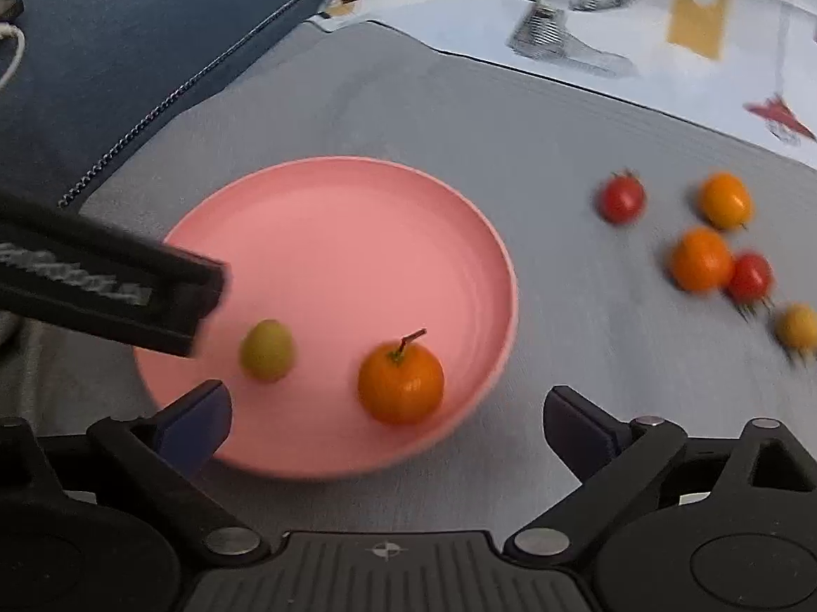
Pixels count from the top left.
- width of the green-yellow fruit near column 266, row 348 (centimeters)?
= 3.0
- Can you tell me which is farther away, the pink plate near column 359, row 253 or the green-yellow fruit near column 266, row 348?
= pink plate
